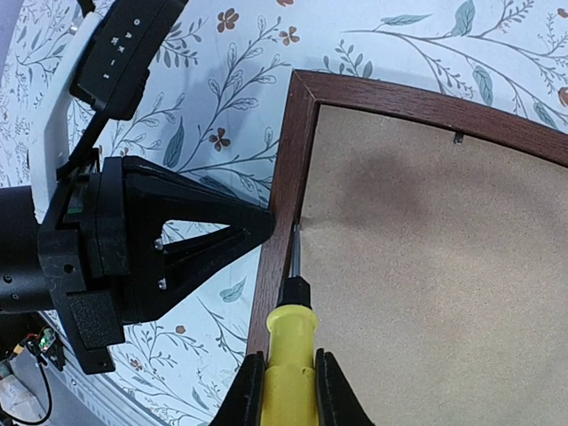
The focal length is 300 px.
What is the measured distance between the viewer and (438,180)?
0.138m

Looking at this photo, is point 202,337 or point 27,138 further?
point 27,138

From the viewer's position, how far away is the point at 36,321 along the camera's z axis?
31.1 centimetres

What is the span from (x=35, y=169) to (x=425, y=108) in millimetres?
164

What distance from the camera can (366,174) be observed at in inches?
5.86

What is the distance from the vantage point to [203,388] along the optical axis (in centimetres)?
22.7

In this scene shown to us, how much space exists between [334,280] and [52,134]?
5.95 inches

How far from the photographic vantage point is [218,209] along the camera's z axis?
13.1 cm

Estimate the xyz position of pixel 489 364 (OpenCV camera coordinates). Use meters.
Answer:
(0.127, 0.095, 0.141)

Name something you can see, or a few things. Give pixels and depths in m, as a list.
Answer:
- bench (398, 44): 0.138 m
- backing board (426, 266): 0.147 m
- screwdriver (291, 333): 0.096 m

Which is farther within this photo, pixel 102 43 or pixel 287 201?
pixel 287 201

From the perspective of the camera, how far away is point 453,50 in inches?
5.07

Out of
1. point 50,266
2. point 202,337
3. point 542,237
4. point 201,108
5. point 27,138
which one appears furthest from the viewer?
point 27,138

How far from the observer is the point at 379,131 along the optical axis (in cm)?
14.3

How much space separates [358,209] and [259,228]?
0.052 meters

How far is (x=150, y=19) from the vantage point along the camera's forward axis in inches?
3.17

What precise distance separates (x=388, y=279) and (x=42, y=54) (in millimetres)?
404

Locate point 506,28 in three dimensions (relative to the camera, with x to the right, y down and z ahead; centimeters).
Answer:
(12.3, -10.1, 11.5)
